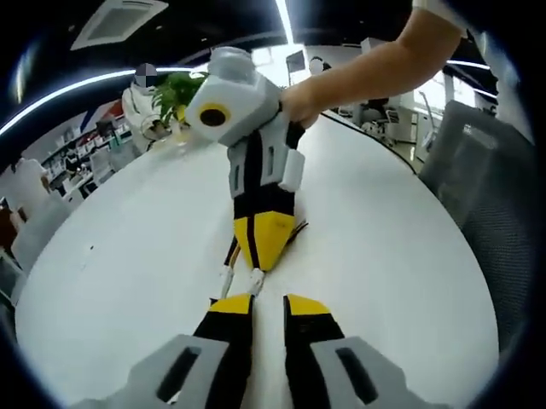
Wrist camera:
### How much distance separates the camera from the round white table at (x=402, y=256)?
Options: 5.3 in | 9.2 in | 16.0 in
5.3 in

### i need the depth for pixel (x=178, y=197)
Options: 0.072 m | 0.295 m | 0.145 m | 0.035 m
0.295 m

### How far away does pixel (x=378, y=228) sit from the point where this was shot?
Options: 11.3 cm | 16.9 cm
16.9 cm

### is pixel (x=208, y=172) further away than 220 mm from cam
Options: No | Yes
Yes

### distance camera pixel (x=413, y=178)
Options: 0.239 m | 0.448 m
0.239 m

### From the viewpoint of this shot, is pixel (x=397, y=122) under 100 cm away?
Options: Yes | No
No

